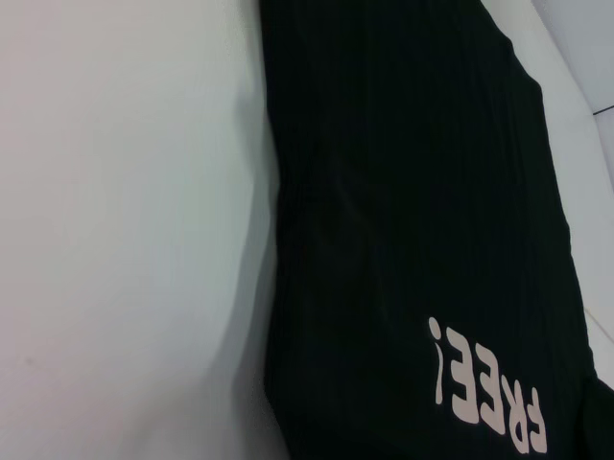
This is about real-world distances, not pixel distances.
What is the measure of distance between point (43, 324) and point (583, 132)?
1009 millimetres

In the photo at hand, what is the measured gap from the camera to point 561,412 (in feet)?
1.573

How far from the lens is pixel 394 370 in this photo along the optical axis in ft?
0.929

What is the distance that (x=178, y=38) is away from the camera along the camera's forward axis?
245 mm

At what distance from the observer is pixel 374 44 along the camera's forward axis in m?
0.396

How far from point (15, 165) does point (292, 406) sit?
0.410 feet

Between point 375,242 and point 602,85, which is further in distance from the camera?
point 602,85

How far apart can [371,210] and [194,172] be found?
4.92 inches

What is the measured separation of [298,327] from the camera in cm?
23.2

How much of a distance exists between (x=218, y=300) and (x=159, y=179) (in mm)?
49

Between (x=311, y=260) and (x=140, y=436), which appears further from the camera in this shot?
(x=311, y=260)

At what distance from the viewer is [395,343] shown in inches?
11.24

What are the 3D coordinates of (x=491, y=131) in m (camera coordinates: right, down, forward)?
(0.178, -0.095, 0.548)

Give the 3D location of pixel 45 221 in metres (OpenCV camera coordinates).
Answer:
(-0.074, -0.003, 0.172)

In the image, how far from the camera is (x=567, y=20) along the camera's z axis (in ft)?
3.250

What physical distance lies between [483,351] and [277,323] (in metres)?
0.211

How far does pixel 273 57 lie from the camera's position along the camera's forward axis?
29.2cm

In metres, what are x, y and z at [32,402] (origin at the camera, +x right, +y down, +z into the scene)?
(-0.070, 0.044, 0.153)

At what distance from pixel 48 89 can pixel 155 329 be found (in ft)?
0.274

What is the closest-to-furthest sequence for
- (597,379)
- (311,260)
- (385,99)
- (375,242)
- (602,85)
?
(311,260), (375,242), (385,99), (597,379), (602,85)

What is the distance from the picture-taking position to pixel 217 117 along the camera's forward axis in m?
0.249

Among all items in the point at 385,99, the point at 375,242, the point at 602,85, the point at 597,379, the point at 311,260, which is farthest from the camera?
the point at 602,85

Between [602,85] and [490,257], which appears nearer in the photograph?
[490,257]
